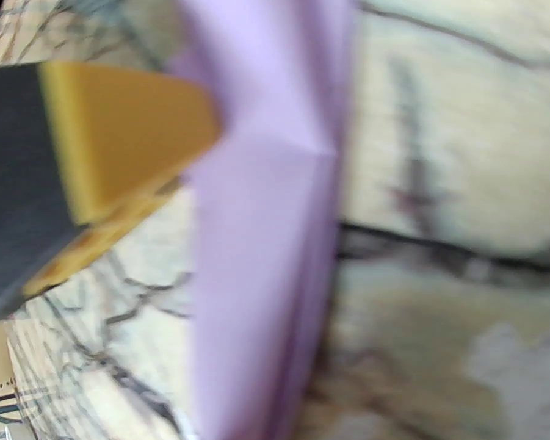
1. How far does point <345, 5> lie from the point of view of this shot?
Roughly 0.074 metres
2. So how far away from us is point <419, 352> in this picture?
Roughly 0.070 metres
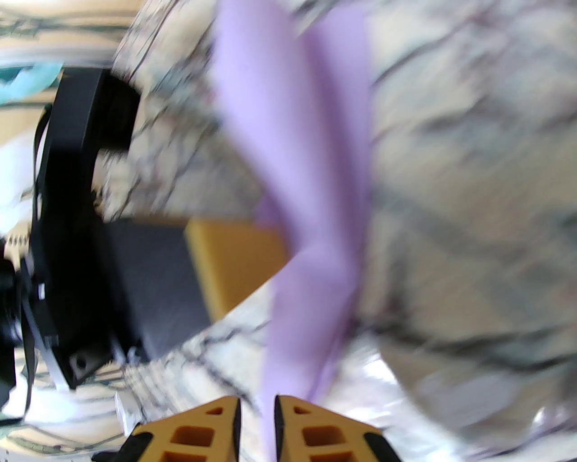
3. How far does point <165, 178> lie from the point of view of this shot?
Roughly 0.241 metres
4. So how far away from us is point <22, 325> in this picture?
Roughly 0.110 metres
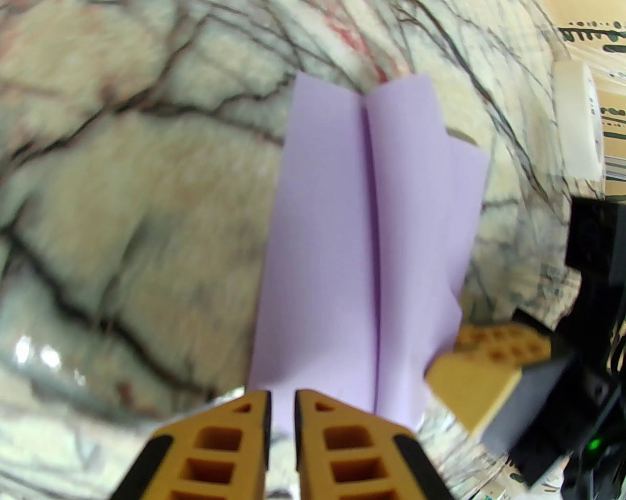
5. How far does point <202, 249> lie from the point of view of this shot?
Roughly 0.082 metres
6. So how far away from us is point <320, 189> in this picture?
Roughly 0.094 metres
